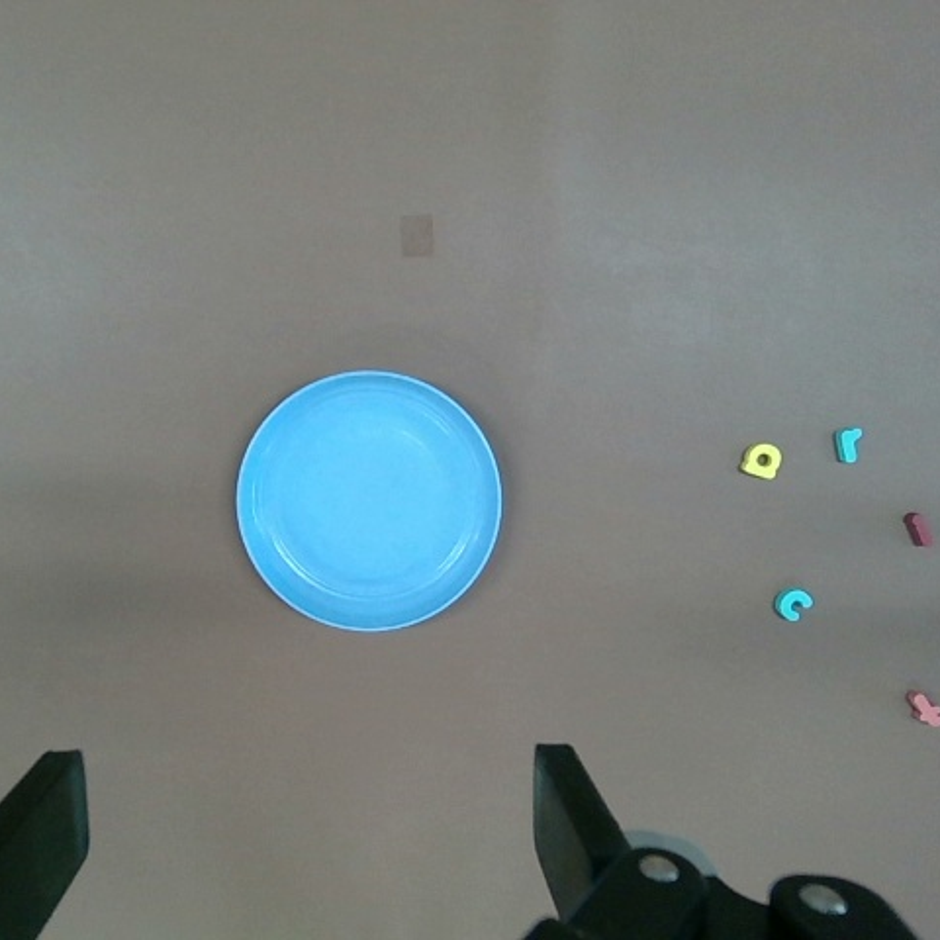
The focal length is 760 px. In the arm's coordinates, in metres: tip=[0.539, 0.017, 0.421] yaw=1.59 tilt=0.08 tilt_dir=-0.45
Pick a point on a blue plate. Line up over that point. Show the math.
Blue plate: at (367, 500)
Going straight down, the gripper lands at: (368, 472)
Error right in the picture ≈ -0.001 m
Error up in the picture ≈ -0.021 m
Picture right, in the arm's axes = (cos(yaw), sin(yaw)) = (cos(1.59), sin(1.59)) = (-0.019, 1.000)
Picture up, in the arm's axes = (-sin(yaw), cos(yaw)) = (-1.000, -0.019)
Move = error right * picture right + error up * picture up = -0.001 * (-0.019, 1.000) + (-0.021) * (-1.000, -0.019) = (0.021, -0.001) m
New position = tip + move = (0.539, 0.017) + (0.021, -0.001) = (0.560, 0.016) m
Length of the move = sqrt(0.021^2 + (-0.001)^2) = 0.021 m
Lined up to begin with (within 0.02 m)? 0.021 >= 0.02, so no
